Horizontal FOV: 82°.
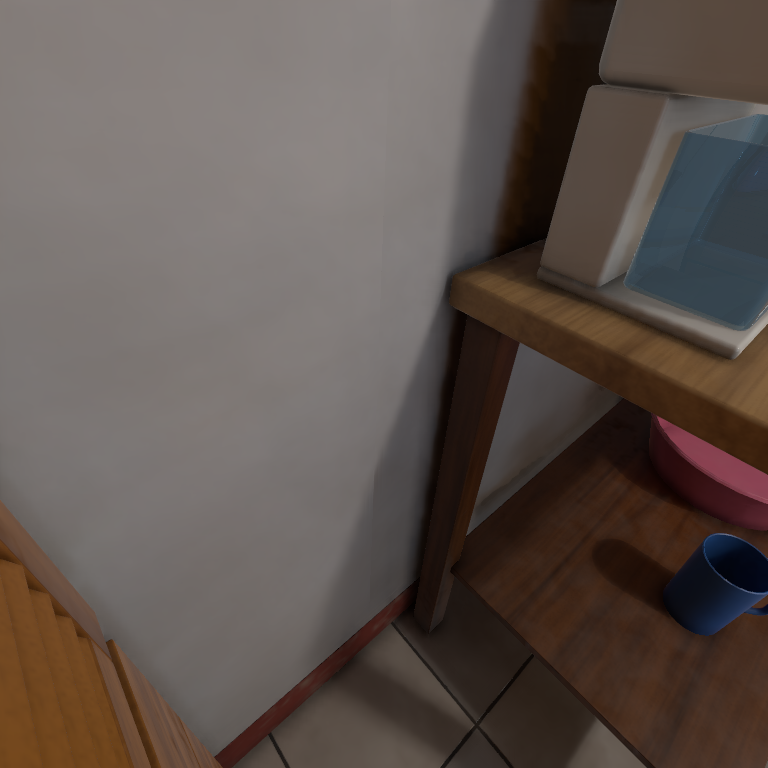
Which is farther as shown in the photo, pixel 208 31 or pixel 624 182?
pixel 624 182

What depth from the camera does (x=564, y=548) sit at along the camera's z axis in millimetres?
891

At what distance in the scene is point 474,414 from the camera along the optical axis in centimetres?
58.4

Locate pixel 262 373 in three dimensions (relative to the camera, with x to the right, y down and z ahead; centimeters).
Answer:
(-10.8, -0.9, 39.3)

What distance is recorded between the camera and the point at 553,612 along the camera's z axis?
792 mm

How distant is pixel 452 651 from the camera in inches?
38.72

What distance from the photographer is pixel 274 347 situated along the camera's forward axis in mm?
387

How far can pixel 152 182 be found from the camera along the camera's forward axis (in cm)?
26.3

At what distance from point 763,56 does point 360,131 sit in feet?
0.901

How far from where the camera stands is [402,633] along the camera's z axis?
1.009 meters

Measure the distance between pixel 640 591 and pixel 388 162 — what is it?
0.874 metres

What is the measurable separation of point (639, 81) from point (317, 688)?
108.8 centimetres

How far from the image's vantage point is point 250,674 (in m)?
0.679

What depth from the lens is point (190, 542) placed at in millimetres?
441

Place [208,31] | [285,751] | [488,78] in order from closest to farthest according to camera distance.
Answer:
1. [208,31]
2. [488,78]
3. [285,751]

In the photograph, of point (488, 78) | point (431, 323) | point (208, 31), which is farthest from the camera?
point (431, 323)

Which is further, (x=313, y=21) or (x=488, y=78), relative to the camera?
(x=488, y=78)

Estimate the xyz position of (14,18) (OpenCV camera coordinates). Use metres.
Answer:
(-0.163, -0.161, 0.196)

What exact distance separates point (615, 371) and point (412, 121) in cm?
27.5

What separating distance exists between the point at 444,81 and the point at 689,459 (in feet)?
2.936

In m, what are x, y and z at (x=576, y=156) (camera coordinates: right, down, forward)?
(0.177, -0.210, 0.409)

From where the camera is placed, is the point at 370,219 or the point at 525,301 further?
the point at 525,301

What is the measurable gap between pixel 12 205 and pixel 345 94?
0.713ft
